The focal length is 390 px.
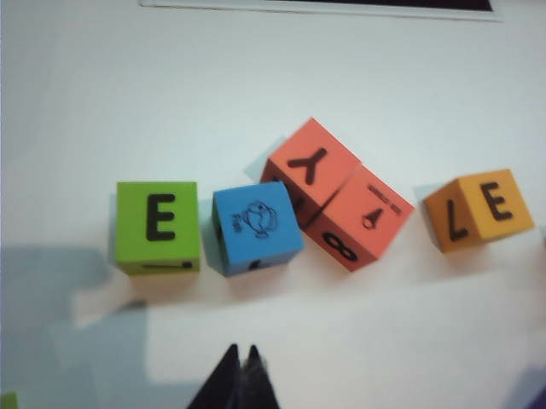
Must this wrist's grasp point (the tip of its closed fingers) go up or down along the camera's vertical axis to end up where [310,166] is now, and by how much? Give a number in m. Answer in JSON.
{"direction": "up", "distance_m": 0.066}

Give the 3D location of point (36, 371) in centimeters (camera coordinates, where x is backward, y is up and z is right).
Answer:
(-24.6, -10.5, -15.5)

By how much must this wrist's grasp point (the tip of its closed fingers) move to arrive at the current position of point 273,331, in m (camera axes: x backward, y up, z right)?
(-0.187, -0.054, 0.004)

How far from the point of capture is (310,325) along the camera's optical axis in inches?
11.37

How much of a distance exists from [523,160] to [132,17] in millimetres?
394

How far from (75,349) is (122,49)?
244 millimetres

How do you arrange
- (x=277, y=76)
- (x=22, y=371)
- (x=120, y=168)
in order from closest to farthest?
(x=22, y=371) < (x=120, y=168) < (x=277, y=76)

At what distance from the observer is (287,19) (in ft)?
1.264

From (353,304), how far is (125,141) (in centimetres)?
22.1

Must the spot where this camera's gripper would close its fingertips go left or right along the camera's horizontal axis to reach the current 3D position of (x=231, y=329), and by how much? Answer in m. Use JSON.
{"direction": "left", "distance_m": 0.026}

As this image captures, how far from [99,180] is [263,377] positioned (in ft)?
0.842

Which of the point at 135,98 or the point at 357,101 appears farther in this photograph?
the point at 357,101

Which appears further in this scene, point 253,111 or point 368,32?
point 368,32

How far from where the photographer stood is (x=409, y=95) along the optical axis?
0.383 metres

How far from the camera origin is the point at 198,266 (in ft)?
0.870

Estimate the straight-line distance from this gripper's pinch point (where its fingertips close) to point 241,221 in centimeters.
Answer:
16.1

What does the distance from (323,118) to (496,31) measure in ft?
0.820

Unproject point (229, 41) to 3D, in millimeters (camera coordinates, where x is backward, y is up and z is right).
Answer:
(-363, 154, -47)

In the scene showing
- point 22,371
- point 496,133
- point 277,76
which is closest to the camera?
point 22,371

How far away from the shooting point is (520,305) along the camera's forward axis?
1.076ft

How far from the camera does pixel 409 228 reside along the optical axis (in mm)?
333

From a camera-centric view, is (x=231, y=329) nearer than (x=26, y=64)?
Yes

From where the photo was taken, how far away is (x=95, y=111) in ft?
1.028

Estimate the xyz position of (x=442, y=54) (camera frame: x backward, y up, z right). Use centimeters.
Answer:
(-41.0, 16.0, 17.1)

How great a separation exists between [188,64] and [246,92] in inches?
2.21

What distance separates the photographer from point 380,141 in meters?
0.358

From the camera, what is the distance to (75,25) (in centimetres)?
33.6
